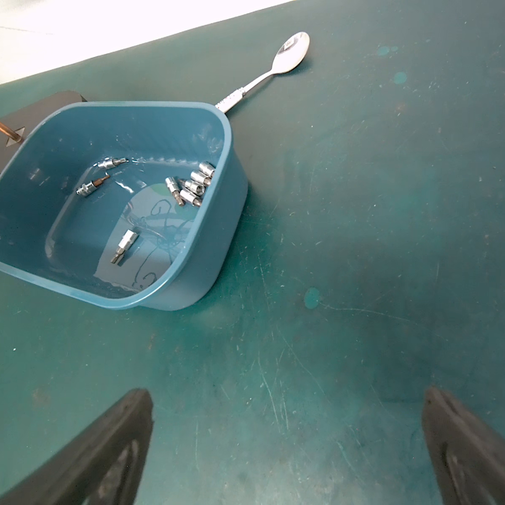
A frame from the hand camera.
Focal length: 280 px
The spoon at [291, 53] and the shallow blue plastic storage box at [44, 233] sit about 331 mm from each other.
The span of the shallow blue plastic storage box from edge to edge is 169 mm.
As far as I can tell, the spoon is 326 mm from the camera.
